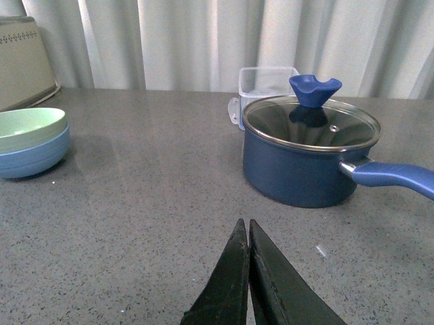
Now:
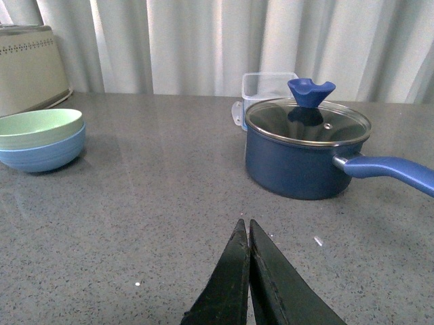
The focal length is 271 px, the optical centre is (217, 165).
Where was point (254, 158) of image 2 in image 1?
[252, 162]
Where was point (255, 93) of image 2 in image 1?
[252, 89]
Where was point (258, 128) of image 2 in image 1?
[256, 131]
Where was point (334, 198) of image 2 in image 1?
[339, 206]
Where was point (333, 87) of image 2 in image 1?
[340, 84]
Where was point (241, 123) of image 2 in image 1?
[237, 121]
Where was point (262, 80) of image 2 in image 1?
[260, 75]
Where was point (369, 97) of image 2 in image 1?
[371, 92]
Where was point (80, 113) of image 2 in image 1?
[63, 112]
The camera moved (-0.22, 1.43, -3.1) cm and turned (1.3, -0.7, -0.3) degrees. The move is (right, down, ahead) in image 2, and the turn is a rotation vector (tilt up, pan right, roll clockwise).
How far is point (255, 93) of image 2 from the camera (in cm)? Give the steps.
Match in image 1: (252, 89)
Lens distortion: small
With the camera's turn undone = (252, 89) rotated by (-1.3, 0.7, 0.3) degrees = (256, 96)
Parallax in y = 96 − 93 = 3 px, too small to triangulate
Depth by eye ≈ 73.9 cm
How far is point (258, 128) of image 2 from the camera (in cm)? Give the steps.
Match in image 1: (256, 131)
Lens distortion: small
With the camera's turn undone = (256, 131) rotated by (-1.3, 0.7, 0.3) degrees = (259, 137)
Parallax in y = 137 − 128 = 9 px, too small to triangulate
Depth by eye ≈ 34.5 cm
